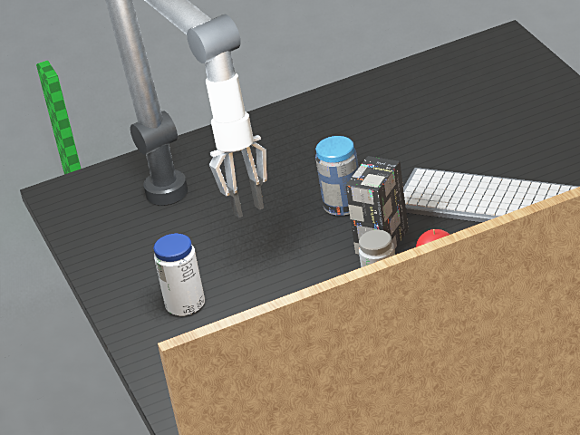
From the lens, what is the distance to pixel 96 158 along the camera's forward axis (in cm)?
530.6

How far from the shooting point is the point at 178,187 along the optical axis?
3.507 m

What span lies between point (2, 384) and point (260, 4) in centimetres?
189.8

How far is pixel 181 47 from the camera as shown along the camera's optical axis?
576.2 cm

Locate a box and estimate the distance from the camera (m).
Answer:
(377, 199), 3.203 m

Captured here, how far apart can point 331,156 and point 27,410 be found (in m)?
1.437

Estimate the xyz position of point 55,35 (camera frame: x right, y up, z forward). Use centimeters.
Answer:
(-77.1, 59.8, 593.9)

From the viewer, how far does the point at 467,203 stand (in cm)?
335.8

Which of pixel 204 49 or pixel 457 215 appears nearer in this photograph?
pixel 204 49

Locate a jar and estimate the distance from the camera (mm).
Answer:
(178, 275), 3170 mm

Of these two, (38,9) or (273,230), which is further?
(38,9)

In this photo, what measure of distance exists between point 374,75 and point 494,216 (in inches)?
23.54

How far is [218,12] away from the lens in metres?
5.915

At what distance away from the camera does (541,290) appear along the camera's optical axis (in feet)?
9.080

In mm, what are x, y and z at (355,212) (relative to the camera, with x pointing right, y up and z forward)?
(118, 9, 3246)

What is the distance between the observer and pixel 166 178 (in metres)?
3.501

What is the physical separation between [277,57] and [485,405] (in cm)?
291.3

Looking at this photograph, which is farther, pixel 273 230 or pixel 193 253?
pixel 273 230

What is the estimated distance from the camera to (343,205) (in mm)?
3388
